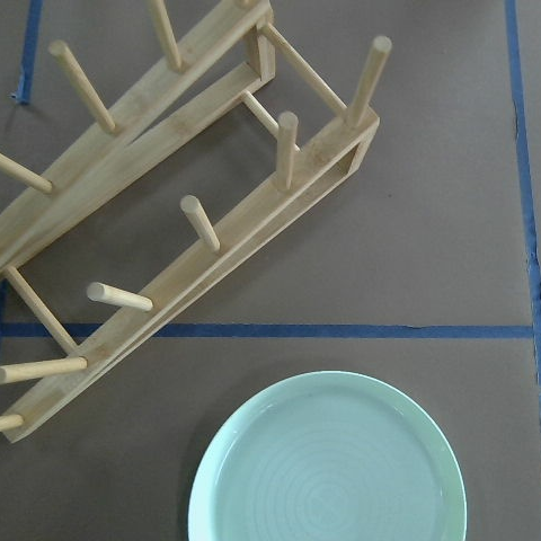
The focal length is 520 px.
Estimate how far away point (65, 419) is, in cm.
36.2
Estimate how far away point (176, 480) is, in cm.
36.1
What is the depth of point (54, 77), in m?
0.408
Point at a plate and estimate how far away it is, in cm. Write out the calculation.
Location: (328, 457)
Edge pixels: (204, 456), (453, 456)
Apparent size = 453 - 204 = 249 px
True size ~ 17.0 cm
Depth = focal length * true size / apparent size = 520 * 17.0 / 249 = 35.5 cm
